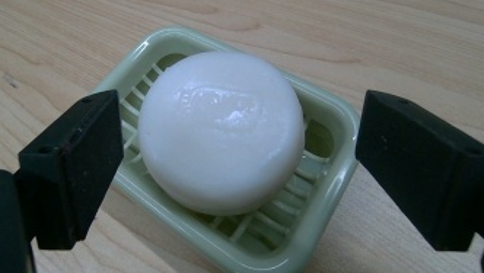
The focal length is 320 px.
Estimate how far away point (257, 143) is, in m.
0.11
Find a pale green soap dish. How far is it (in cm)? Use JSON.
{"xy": [264, 240], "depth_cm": 12.5}
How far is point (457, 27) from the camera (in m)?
0.19
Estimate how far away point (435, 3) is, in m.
0.20
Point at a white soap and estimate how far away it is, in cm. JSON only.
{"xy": [222, 132], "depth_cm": 11.6}
